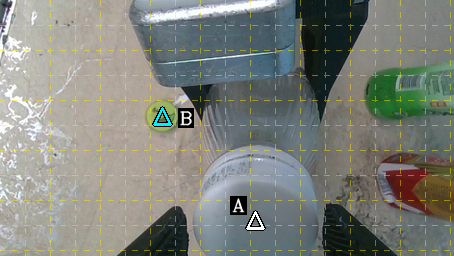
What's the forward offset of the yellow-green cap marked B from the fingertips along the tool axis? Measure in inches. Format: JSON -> {"answer_in": 7.3}
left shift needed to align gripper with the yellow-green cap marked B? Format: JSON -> {"answer": true}
